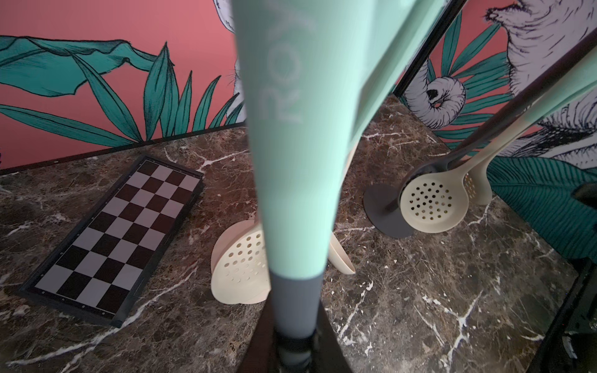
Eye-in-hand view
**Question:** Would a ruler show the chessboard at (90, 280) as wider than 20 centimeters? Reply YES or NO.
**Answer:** NO

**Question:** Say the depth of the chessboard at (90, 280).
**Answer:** 0.288 meters

